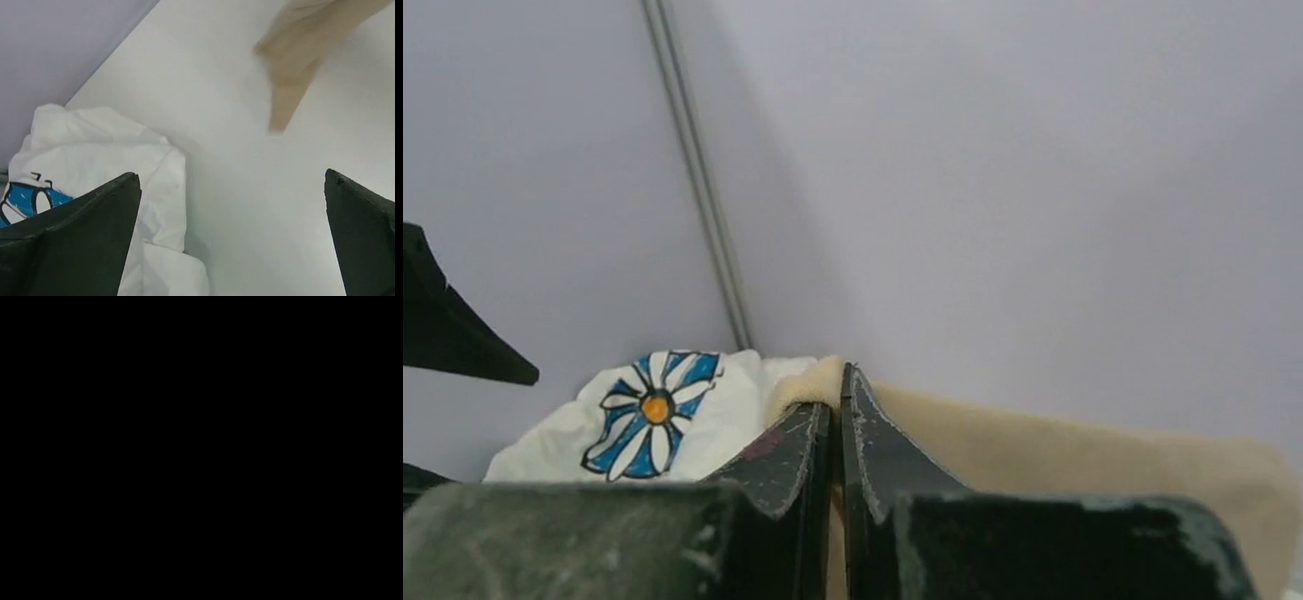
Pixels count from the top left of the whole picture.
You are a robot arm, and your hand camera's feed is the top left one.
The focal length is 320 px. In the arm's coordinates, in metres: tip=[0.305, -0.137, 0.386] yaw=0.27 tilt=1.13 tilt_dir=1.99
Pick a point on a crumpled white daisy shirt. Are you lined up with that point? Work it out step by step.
Crumpled white daisy shirt: at (103, 154)
Where the gripper would land, going straight down: (304, 203)
Offset right in the image ≈ -0.302 m
Offset up in the image ≈ 0.077 m
Image right, in the arm's axes = (cos(yaw), sin(yaw)) = (cos(0.27), sin(0.27)) = (0.964, 0.267)
Image up, in the arm's axes = (-sin(yaw), cos(yaw)) = (-0.267, 0.964)
Move = offset right · image right + offset up · image up = -0.302 · (0.964, 0.267) + 0.077 · (-0.267, 0.964) = (-0.312, -0.006) m
Target = tip + move = (0.305, -0.137) + (-0.312, -0.006) = (-0.007, -0.143) m
Distance to move = √((-0.312)² + (-0.006)²) = 0.312 m
Lined up (within 0.02 m)? 0.312 ≥ 0.02, so no
